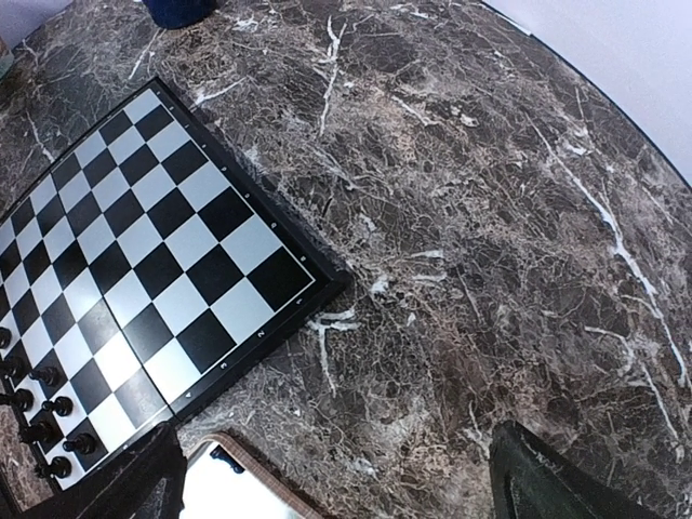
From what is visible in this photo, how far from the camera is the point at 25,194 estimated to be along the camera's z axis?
0.276 meters

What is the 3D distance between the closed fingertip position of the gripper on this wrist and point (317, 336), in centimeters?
14.7

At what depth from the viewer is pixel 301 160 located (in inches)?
11.13

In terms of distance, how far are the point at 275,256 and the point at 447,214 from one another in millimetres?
127

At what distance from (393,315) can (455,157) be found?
0.447ft

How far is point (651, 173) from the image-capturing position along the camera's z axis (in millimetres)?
267

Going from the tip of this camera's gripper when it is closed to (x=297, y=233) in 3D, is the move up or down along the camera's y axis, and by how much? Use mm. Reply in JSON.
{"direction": "up", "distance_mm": 70}

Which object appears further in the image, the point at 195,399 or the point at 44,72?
the point at 44,72

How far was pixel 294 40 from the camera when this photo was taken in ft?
1.087

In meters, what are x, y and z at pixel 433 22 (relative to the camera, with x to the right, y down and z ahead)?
(0.105, -0.257, 0.334)

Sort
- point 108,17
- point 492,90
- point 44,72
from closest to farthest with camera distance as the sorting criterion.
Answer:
point 492,90, point 44,72, point 108,17

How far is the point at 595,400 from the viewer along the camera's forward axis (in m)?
0.212

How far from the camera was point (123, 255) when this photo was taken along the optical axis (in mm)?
246

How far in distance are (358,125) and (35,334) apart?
320mm

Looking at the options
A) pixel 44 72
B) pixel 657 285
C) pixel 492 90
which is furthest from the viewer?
pixel 44 72

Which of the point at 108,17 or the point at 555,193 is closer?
the point at 555,193

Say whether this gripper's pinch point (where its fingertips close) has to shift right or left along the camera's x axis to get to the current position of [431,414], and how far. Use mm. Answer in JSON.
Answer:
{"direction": "right", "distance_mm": 61}

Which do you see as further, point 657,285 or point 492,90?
point 492,90

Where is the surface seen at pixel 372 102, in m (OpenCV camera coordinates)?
(0.032, -0.136, 0.299)

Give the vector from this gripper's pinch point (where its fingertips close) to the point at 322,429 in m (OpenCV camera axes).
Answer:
(-0.009, 0.056, 0.126)

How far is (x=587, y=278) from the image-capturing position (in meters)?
0.241

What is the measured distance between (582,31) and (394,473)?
458 millimetres

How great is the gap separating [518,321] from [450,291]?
5.4 cm

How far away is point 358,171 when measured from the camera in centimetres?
27.7

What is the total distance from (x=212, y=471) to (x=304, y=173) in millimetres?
226

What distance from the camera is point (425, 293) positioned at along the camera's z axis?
0.245 m

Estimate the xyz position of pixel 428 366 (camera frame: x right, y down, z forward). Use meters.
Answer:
(0.060, 0.068, 0.230)
